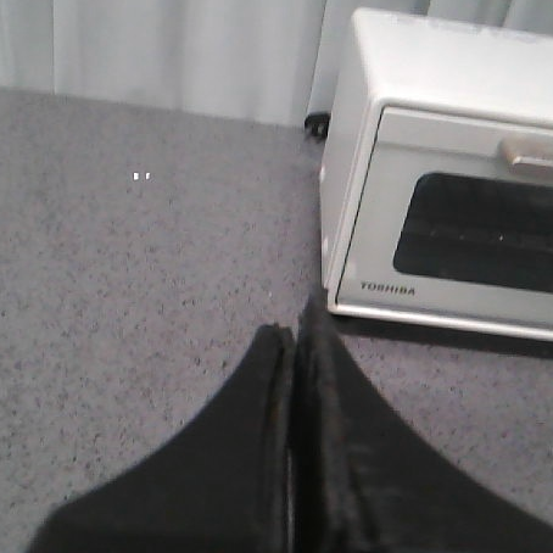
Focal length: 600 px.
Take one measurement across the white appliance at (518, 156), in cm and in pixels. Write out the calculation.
Real size ~ 24.4 cm
Endpoints: (497, 333), (533, 36)
Apparent size = sqrt((533 - 497)**2 + (333 - 36)**2) = 299 px
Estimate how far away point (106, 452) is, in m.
0.35
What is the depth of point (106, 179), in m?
0.60
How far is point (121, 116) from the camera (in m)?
0.73
